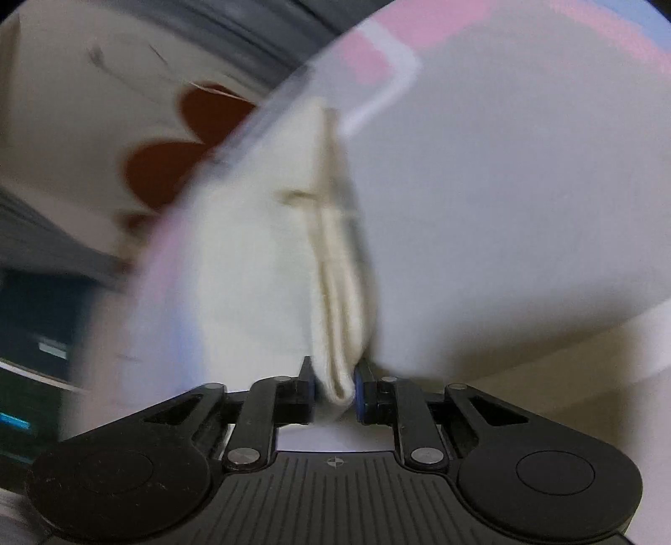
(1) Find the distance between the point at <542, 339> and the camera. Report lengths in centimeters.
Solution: Maybe 9.0 centimeters.
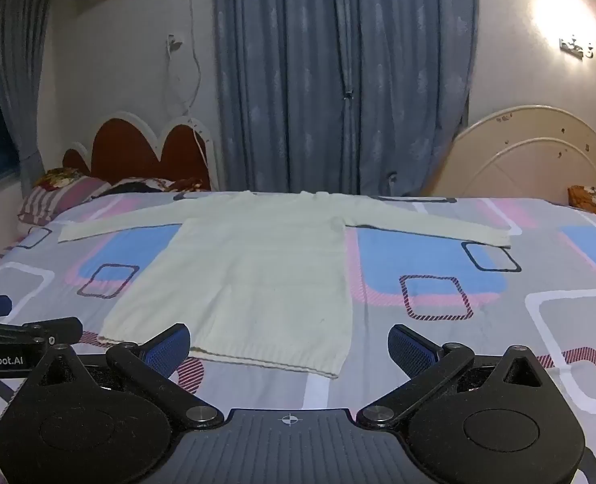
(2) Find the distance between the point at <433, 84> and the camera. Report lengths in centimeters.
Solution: Maybe 126.8 centimeters.
